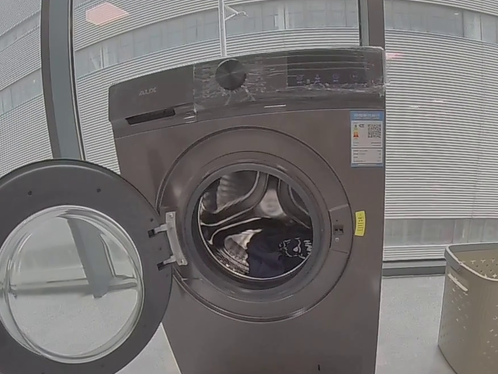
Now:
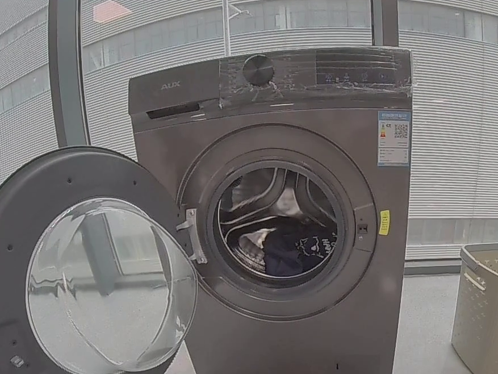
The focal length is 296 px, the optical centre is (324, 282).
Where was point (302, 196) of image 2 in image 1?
[285, 198]
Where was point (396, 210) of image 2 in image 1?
[372, 210]
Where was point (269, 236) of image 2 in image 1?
[254, 237]
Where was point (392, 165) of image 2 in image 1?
[366, 166]
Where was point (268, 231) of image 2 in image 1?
[254, 232]
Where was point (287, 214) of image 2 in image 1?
[271, 216]
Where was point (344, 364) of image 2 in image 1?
[326, 365]
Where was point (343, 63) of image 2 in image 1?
[315, 64]
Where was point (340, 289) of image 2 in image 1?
[319, 290]
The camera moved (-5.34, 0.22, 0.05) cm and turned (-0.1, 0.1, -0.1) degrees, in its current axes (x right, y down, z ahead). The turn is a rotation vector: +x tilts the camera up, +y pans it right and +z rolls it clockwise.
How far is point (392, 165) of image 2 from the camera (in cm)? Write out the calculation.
Same point in image 1: (366, 166)
Lens distortion: too large to triangulate
Depth by eye ≈ 57.0 cm
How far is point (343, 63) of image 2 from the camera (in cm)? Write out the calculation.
Same point in image 1: (315, 64)
Lens distortion: too large to triangulate
Depth by eye ≈ 47.5 cm
